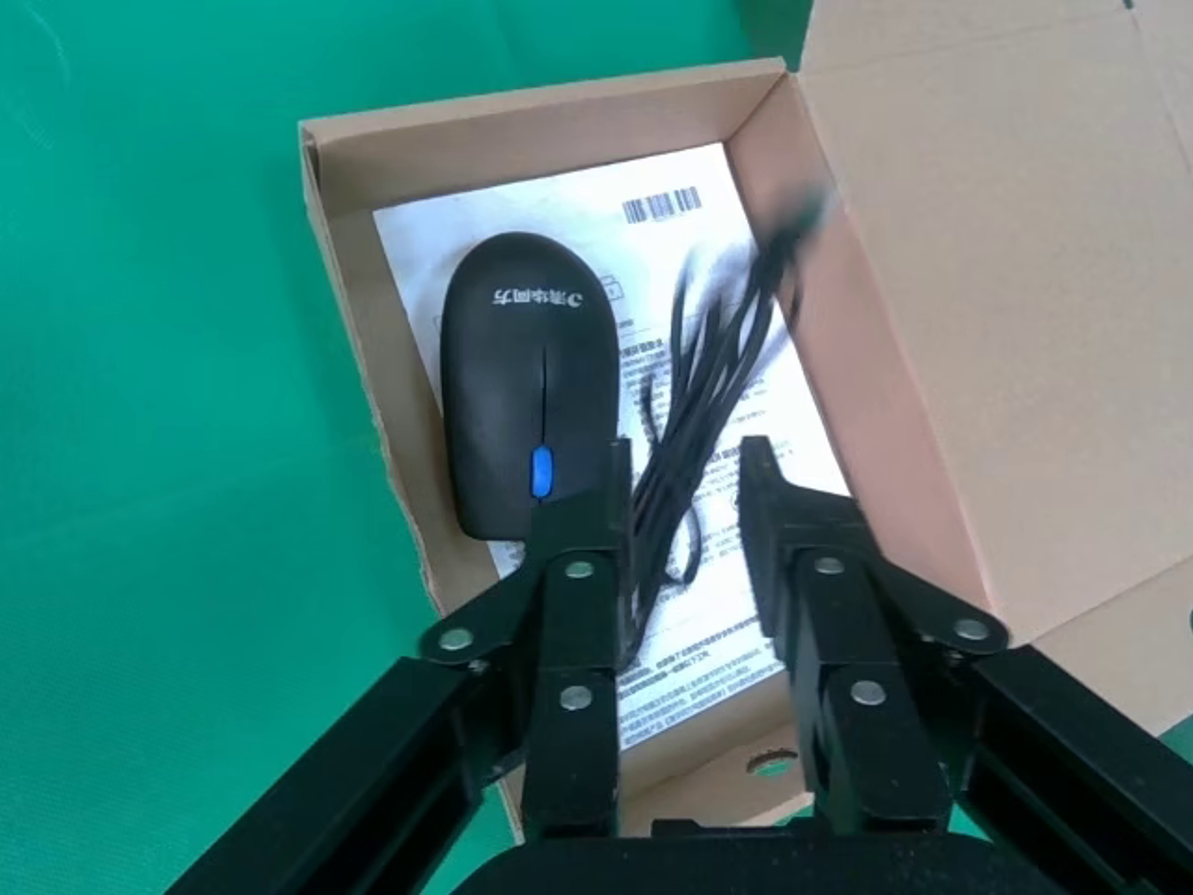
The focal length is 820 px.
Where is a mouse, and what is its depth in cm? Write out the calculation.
Location: (530, 383)
Edges: (442, 387), (619, 387)
Apparent span = 619 - 442 = 177 px
Actual span ≈ 5.9 cm
Distance from the camera = focal length * actual span / apparent span = 820 * 5.9 / 177 = 27.3 cm
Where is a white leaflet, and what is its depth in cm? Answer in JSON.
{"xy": [666, 226], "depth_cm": 31.8}
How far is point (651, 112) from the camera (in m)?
0.290
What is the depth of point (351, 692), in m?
0.260
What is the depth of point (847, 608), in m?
0.100
